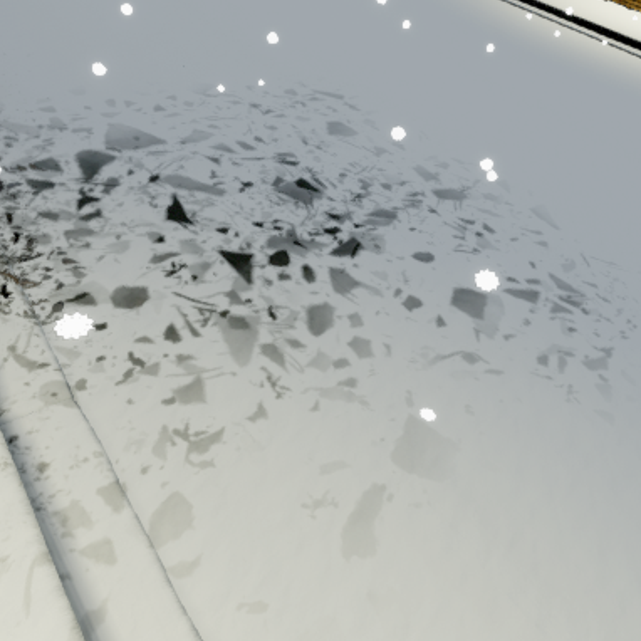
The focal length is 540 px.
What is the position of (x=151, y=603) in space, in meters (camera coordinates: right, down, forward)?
(-0.76, 1.30, 2.64)

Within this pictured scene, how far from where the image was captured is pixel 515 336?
439 cm

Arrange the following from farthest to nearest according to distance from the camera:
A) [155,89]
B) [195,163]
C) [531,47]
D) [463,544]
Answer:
[531,47], [155,89], [195,163], [463,544]

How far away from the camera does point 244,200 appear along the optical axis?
5334mm

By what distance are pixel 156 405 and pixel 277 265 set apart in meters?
1.66

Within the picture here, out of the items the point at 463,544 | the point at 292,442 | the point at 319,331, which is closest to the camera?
the point at 463,544

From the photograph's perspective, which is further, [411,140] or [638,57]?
[638,57]

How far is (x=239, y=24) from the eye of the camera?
9.45 m

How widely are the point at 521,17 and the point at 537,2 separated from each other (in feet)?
5.02

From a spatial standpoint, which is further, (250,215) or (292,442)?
(250,215)

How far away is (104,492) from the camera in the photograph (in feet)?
9.83

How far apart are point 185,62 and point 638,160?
6872mm

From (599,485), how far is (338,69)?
740cm

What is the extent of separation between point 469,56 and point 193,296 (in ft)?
29.0

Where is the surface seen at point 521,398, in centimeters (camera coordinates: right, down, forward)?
(150, 57, 390)

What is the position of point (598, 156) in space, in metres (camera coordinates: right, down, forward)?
(4.13, -2.44, 7.49)

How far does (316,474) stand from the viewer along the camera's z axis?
3285 millimetres

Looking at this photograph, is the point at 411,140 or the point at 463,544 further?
the point at 411,140

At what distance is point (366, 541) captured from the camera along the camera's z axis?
303 centimetres

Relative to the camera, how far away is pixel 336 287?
14.9 feet

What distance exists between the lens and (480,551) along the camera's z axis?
9.96 ft

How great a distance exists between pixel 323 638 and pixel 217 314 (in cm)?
230

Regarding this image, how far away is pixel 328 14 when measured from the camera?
10856 mm
